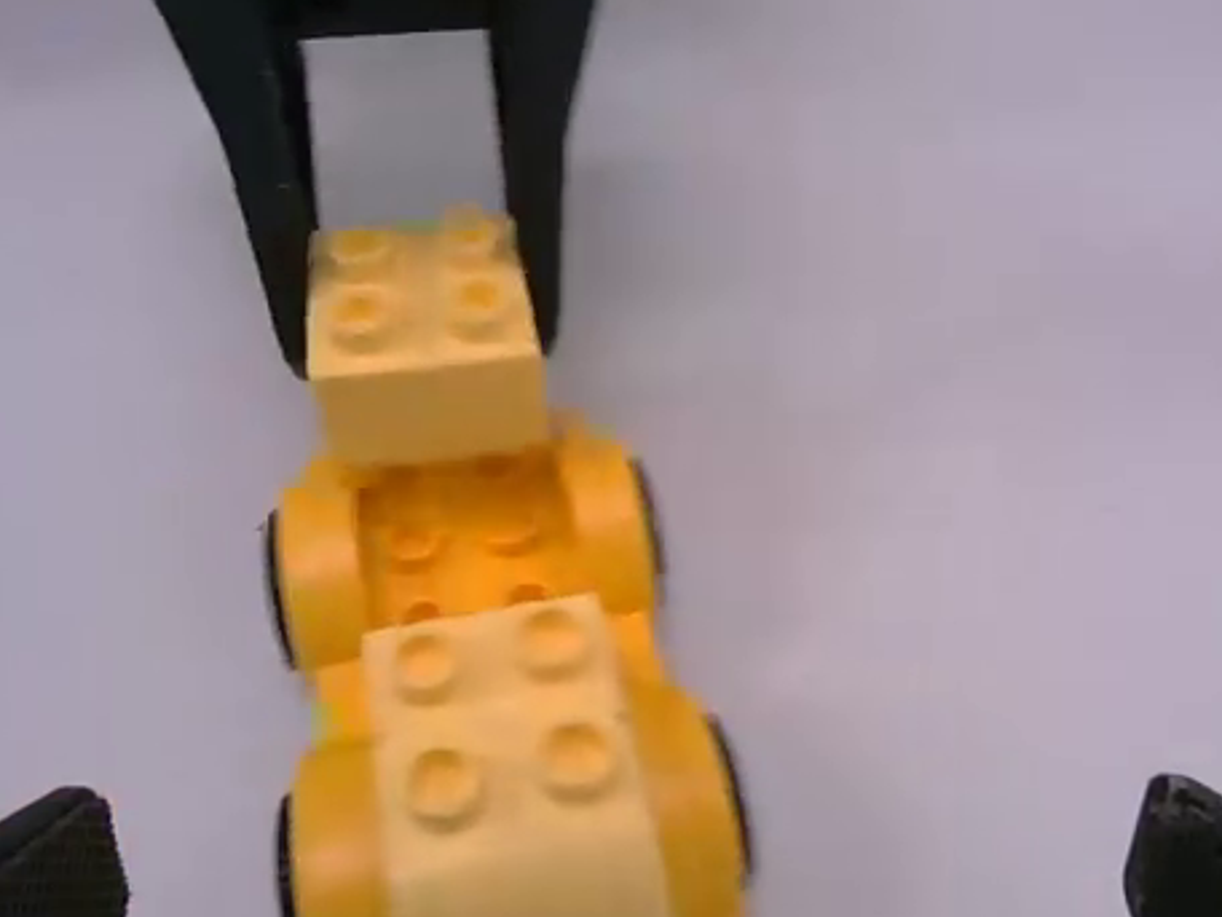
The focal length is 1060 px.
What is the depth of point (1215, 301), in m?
0.241
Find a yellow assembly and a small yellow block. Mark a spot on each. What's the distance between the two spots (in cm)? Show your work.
Yellow assembly: at (513, 827), depth: about 12.3 cm
Small yellow block: at (424, 344), depth: about 14.6 cm
Difference across the image: about 6.1 cm
Depth difference = 14.6 - 12.3 = 2.3 cm
Straight-line distance = sqrt(difference across the image^2 + depth difference^2) = sqrt(6.1^2 + 2.3^2) = 6.5 cm
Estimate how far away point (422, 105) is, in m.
0.278
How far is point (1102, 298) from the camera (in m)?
0.240
